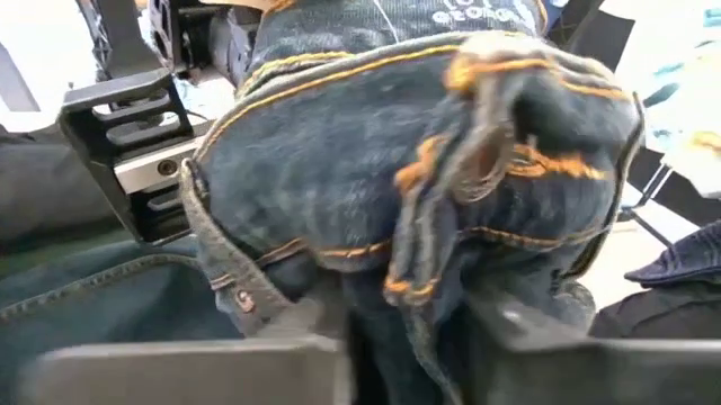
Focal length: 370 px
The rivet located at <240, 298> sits 9.3 cm from the camera.
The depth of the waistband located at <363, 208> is 7.3 cm.
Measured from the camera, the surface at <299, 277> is 8.7 cm away.
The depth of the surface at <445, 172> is 7.0 cm.
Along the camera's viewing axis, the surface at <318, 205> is 7.6 cm out.
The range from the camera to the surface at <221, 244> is 8.8 cm.
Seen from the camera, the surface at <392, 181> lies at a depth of 7.2 cm.
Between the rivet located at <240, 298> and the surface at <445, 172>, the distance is 6.0 cm.
